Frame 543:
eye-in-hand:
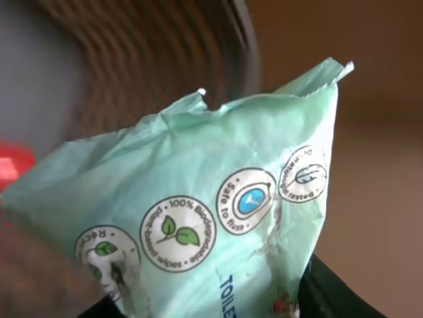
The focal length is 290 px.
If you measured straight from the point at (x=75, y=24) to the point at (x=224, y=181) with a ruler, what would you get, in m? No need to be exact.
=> About 0.39 m apart.
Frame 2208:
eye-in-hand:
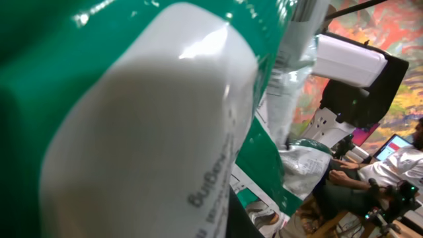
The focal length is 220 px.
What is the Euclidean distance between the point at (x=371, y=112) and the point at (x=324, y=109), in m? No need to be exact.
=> Around 0.07 m.
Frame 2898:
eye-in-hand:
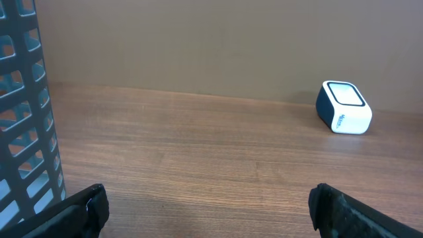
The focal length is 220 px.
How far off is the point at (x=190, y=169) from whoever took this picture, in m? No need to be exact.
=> The point at (x=190, y=169) sits about 0.36 m away.
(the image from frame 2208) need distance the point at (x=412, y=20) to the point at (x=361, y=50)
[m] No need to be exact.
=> I get 3.13 m.
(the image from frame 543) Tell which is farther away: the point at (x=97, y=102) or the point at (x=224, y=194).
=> The point at (x=97, y=102) is further.
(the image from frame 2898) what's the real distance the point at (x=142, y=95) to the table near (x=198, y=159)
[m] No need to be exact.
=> About 0.30 m apart.
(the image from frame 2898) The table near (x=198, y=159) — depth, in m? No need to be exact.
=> Approximately 0.38 m.
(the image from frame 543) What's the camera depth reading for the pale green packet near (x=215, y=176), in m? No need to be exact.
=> Looks like 0.07 m.
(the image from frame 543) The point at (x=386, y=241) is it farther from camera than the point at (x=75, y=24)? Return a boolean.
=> true
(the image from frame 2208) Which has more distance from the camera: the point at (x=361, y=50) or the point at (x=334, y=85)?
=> The point at (x=334, y=85) is deeper.
